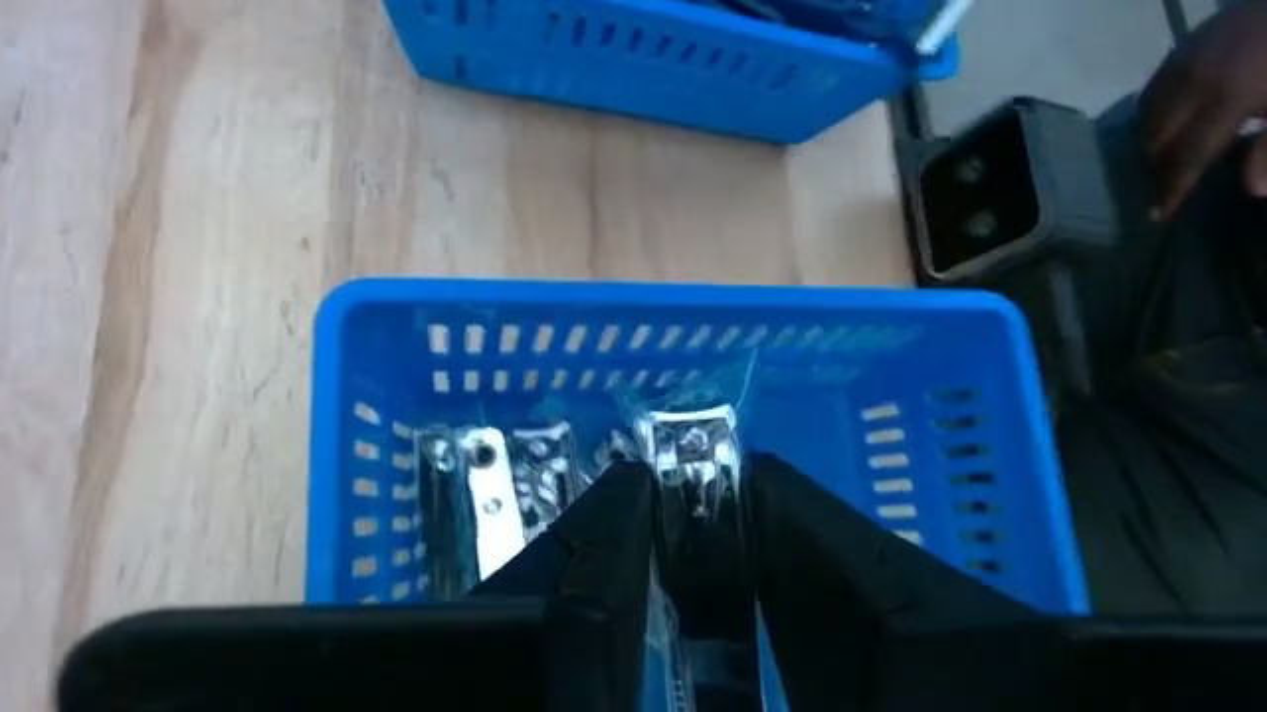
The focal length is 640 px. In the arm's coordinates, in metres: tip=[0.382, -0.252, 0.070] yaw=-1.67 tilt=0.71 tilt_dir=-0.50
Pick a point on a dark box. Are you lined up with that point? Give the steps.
Dark box: pixel (990, 182)
Where the gripper would land if it went straight down: (698, 474)
Error right in the image ≈ 0.106 m
Error up in the image ≈ 0.092 m
Image right, in the arm's axes = (cos(yaw), sin(yaw)) = (cos(-1.67), sin(-1.67)) = (-0.099, -0.995)
Image up, in the arm's axes = (-sin(yaw), cos(yaw)) = (0.995, -0.099)
Move = error right * image right + error up * image up = 0.106 * (-0.099, -0.995) + 0.092 * (0.995, -0.099) = (0.081, -0.115) m
Target = tip + move = (0.382, -0.252) + (0.081, -0.115) = (0.463, -0.367) m
Length of the move = sqrt(0.081^2 + (-0.115)^2) = 0.141 m
Lined up (within 0.02 m)? 0.141 >= 0.02, so no
